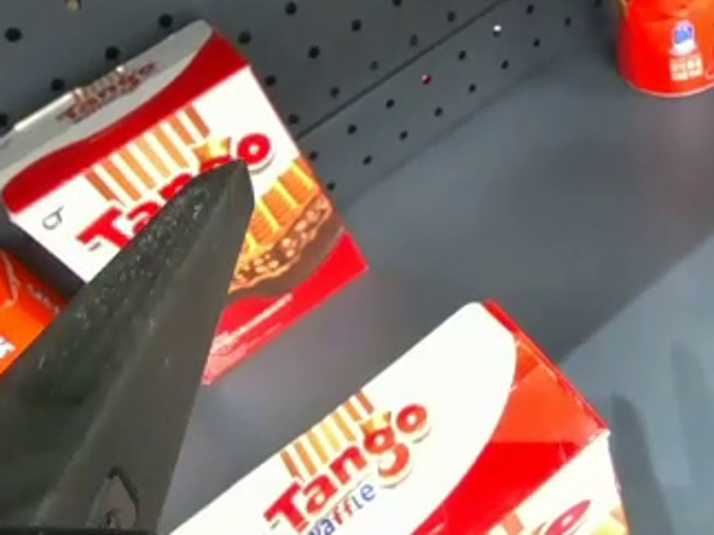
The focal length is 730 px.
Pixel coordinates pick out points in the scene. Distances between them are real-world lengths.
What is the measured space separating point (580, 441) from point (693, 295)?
0.190m

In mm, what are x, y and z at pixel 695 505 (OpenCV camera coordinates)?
(123, 87, 257)

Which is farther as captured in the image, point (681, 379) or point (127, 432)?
point (681, 379)

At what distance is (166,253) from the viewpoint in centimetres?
10.5

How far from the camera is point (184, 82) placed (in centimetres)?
28.0

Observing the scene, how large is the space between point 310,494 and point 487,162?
0.272 metres

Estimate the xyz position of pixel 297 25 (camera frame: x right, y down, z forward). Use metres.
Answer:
(-0.026, -0.109, 0.336)

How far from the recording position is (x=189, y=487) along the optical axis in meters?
0.334

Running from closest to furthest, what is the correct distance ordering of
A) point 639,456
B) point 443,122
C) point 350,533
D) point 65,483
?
point 65,483, point 350,533, point 639,456, point 443,122

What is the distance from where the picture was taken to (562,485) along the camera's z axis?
0.497 ft

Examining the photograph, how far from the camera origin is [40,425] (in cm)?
8.0

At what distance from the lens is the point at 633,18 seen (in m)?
0.343

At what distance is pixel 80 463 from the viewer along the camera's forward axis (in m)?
0.077

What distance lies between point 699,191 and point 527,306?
10.4 centimetres

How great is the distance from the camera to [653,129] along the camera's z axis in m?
0.370

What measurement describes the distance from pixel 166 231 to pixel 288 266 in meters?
0.236

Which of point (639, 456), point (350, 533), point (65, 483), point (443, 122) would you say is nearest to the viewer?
point (65, 483)

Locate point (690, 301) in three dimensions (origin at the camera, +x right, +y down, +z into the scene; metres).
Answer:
(0.145, 0.015, 0.305)

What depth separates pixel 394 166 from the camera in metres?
0.410

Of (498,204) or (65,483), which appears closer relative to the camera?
(65,483)

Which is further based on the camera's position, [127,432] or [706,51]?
[706,51]

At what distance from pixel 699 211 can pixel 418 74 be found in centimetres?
15.8
